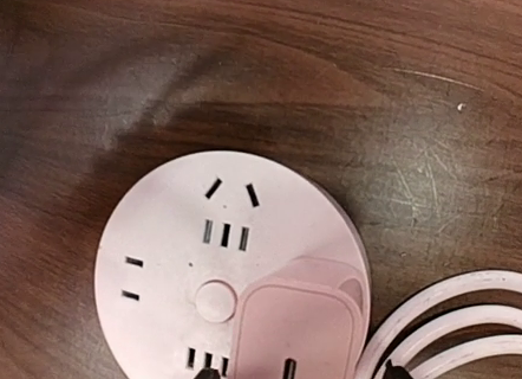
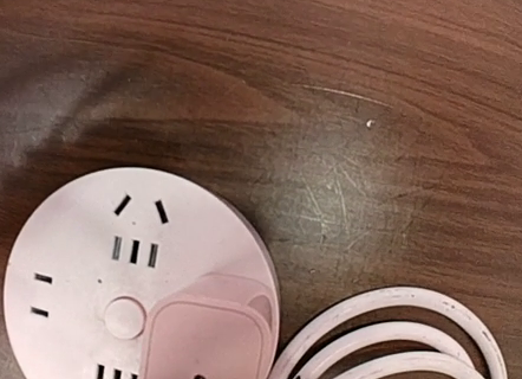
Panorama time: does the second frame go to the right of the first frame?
Yes.

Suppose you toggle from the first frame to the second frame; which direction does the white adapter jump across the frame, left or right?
Left.

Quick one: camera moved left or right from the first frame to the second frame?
Right.

